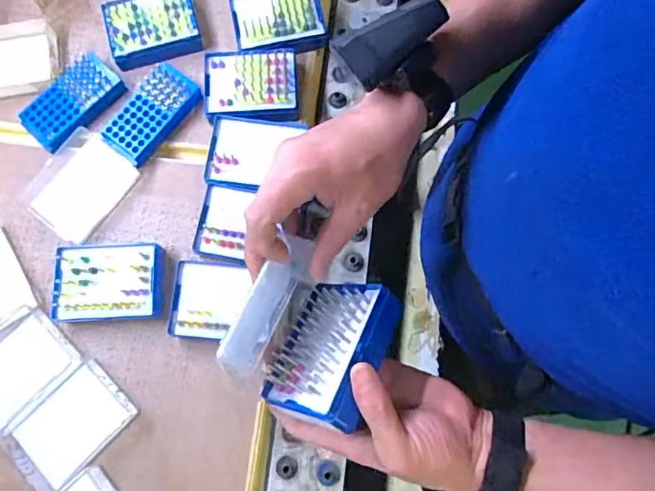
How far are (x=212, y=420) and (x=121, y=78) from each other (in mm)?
407

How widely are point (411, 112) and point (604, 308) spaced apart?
0.17 m

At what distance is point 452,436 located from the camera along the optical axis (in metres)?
0.34

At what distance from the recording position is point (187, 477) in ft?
1.64

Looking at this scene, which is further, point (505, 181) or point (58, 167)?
point (58, 167)

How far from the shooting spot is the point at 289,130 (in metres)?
0.55

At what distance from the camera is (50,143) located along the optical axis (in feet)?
1.81

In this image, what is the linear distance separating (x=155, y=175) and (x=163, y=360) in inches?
8.13

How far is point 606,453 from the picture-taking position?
13.54 inches

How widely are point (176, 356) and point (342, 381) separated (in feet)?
0.81

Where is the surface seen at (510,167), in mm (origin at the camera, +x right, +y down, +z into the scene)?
(115, -49, 316)

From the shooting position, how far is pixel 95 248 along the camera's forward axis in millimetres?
521

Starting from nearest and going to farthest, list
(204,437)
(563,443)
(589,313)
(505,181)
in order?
(589,313) → (505,181) → (563,443) → (204,437)

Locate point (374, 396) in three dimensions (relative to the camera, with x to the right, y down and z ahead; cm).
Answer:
(3.1, 10.2, 34.0)

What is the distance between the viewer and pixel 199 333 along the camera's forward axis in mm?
505

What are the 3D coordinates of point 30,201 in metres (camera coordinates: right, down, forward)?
(-0.337, -0.049, 0.552)

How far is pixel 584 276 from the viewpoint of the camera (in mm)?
273

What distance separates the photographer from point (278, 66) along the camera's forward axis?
56.7cm

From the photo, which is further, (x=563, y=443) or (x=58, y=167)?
(x=58, y=167)

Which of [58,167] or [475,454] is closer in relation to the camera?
[475,454]

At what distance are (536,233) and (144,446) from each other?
16.71 inches

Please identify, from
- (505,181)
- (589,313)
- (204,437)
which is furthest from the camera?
(204,437)

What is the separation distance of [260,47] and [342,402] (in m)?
0.41
